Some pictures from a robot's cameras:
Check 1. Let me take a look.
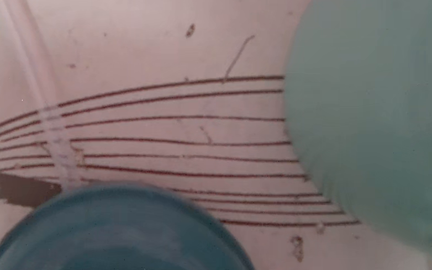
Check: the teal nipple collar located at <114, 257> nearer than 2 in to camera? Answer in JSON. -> {"result": false}
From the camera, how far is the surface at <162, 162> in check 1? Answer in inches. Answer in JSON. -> {"result_in": 3.7}
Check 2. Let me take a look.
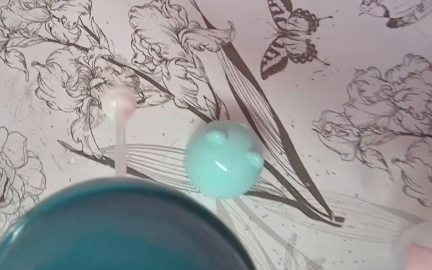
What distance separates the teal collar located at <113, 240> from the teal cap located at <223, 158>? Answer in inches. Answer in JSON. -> {"result_in": 9.9}
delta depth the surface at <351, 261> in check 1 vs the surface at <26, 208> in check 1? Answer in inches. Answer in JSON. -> {"result_in": 0.9}
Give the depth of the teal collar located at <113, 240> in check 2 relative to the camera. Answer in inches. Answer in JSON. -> {"result_in": 2.9}
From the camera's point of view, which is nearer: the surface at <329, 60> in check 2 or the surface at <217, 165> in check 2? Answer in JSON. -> {"result": "surface at <217, 165> in check 2"}
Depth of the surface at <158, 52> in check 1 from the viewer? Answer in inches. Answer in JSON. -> {"result_in": 3.5}
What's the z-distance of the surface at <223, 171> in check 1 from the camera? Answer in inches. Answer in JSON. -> {"result_in": 3.8}
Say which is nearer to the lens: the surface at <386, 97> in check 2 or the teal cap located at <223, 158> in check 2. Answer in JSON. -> {"result": "teal cap located at <223, 158> in check 2"}
